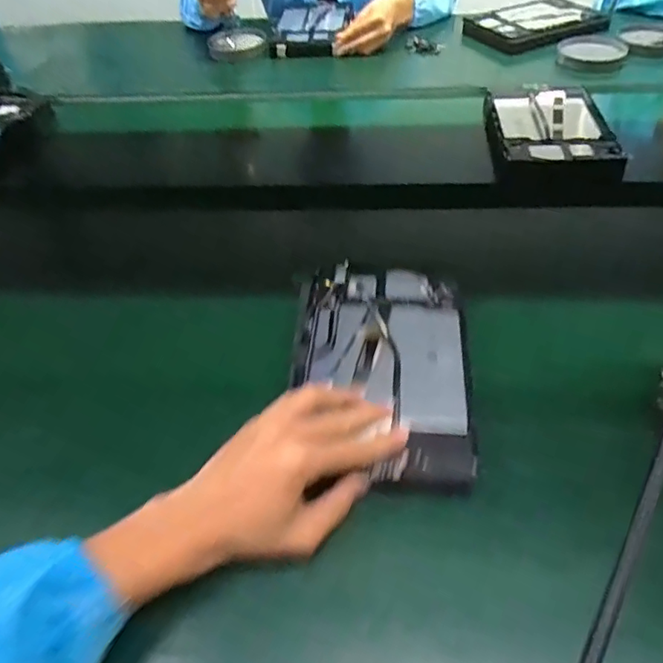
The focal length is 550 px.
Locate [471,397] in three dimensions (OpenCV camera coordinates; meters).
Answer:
(0.118, 0.055, 0.461)

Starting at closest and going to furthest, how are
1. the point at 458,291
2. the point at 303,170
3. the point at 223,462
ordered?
the point at 223,462, the point at 458,291, the point at 303,170

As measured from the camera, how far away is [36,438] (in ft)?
1.70

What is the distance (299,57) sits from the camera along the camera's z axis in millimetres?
1054

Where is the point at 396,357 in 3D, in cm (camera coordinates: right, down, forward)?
(5.8, 2.3, 48.5)

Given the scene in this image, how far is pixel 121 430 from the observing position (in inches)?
24.70

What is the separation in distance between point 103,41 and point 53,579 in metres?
1.50

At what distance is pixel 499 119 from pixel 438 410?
1.713ft

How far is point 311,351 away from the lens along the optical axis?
1.636 feet

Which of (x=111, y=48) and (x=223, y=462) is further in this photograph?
(x=111, y=48)

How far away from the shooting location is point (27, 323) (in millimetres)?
565

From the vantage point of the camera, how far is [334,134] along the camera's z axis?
1362 millimetres

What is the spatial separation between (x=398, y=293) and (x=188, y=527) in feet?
0.95

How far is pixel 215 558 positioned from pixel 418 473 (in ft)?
0.52

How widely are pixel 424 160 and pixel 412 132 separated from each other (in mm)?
80

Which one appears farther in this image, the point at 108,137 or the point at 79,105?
the point at 108,137

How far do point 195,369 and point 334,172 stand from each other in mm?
866

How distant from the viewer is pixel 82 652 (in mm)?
330

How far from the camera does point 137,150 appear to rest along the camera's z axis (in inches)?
49.93

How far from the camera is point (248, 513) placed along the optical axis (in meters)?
0.37

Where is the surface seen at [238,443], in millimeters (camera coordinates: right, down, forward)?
(-68, 81, 398)

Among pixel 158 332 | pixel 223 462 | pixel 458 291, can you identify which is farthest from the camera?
pixel 158 332

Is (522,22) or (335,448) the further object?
(522,22)
